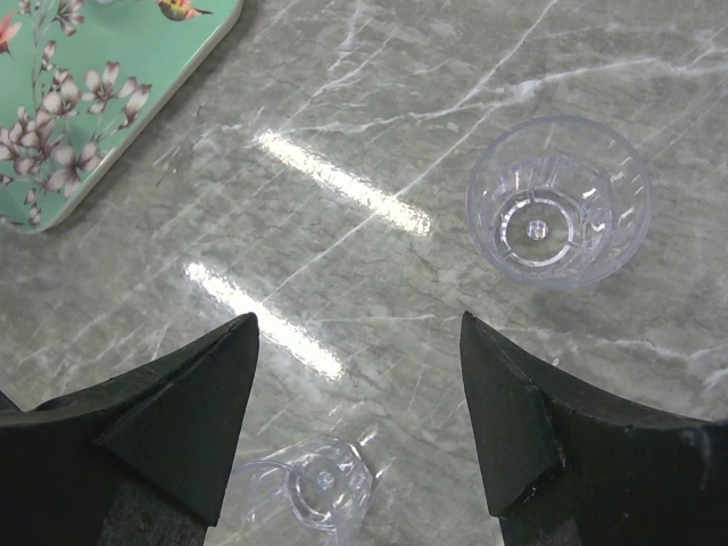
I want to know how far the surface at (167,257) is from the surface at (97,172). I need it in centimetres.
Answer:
9.4 centimeters
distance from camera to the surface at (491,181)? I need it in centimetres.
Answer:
30.3 centimeters
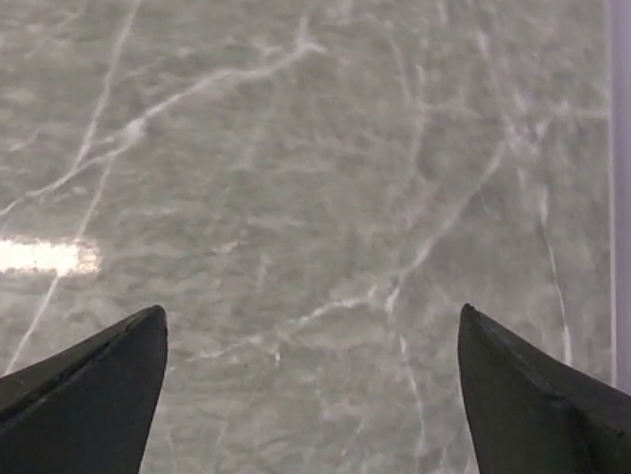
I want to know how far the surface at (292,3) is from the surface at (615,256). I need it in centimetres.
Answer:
31.9 centimeters
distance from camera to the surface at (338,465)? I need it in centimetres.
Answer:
39.8 centimeters
